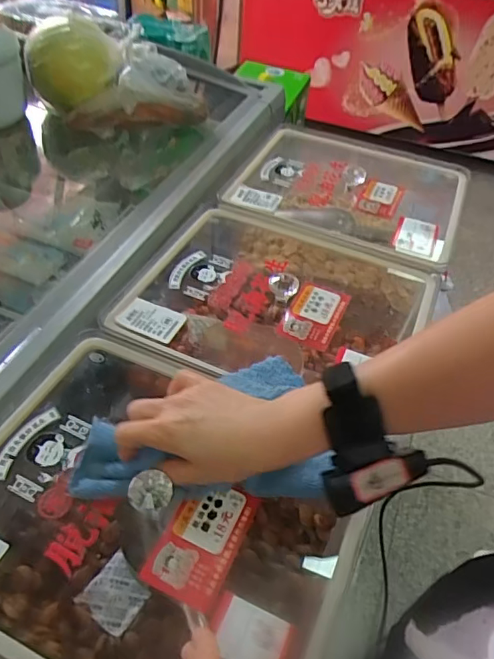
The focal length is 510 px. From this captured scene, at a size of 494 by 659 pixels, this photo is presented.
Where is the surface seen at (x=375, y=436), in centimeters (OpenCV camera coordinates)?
(8.1, 6.8, 32.2)

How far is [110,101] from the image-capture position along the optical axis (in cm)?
85.0

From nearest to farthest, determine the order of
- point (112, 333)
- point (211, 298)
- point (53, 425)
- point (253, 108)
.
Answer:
point (53, 425) < point (112, 333) < point (211, 298) < point (253, 108)

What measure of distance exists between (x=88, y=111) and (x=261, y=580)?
0.77m

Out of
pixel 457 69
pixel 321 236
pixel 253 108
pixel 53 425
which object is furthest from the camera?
pixel 457 69

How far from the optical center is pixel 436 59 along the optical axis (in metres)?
2.47

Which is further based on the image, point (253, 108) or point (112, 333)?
point (253, 108)

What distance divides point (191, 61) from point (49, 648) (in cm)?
107.3

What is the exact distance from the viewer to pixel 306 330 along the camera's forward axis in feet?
1.71

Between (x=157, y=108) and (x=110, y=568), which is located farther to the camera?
(x=157, y=108)

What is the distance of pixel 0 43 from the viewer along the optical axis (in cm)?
83.6

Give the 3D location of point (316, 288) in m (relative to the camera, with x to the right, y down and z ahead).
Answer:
(0.077, -0.045, 0.561)

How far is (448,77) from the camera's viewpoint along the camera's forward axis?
246.2 cm

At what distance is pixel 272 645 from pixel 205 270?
1.224 feet

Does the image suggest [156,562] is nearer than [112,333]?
Yes

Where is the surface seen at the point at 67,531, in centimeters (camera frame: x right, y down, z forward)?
(-12.9, 14.5, 36.8)

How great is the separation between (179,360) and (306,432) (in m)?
0.18

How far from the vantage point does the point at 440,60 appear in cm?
244.9

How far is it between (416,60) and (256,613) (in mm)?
2767

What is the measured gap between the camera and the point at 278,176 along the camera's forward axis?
2.414 feet

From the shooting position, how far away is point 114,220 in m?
0.92

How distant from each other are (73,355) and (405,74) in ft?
8.61

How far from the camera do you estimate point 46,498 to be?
0.38 meters
